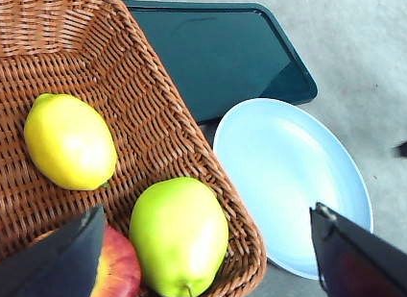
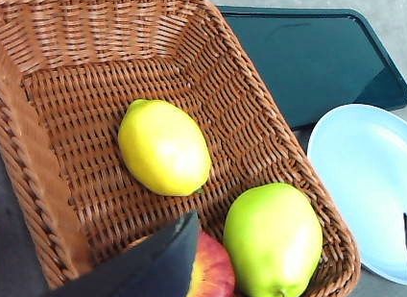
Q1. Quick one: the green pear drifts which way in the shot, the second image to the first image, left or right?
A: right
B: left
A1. B: left

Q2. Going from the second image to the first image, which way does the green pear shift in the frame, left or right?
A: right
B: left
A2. B: left

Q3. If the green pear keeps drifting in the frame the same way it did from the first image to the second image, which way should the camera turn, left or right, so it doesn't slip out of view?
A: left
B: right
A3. B: right

